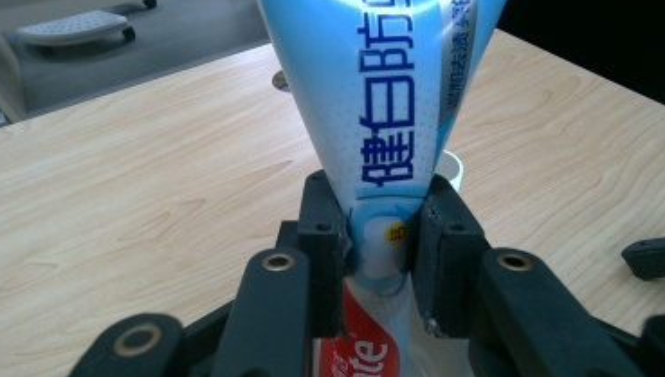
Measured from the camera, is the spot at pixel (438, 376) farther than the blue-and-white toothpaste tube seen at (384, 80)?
Yes
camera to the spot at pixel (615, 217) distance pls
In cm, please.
26.3 centimeters
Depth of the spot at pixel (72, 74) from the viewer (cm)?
157.5 centimeters
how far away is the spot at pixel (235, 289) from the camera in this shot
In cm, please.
23.6 centimeters
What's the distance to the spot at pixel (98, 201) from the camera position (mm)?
287 millimeters
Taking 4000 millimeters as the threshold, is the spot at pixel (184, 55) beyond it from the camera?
No
